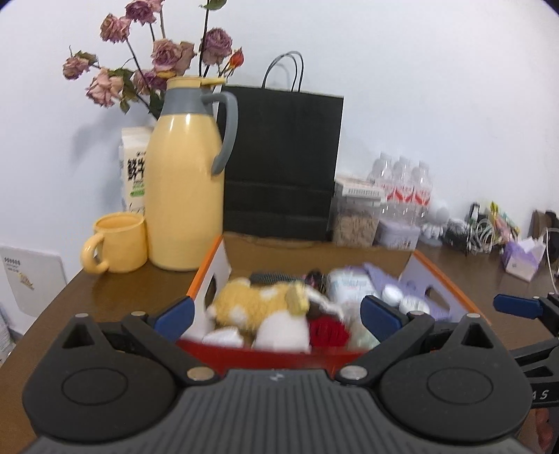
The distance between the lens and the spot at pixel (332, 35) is 20.2 inches.
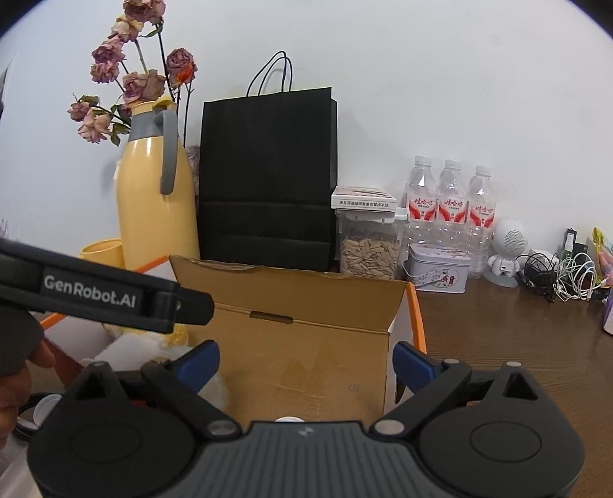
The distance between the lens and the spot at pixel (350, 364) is 11.0 inches.
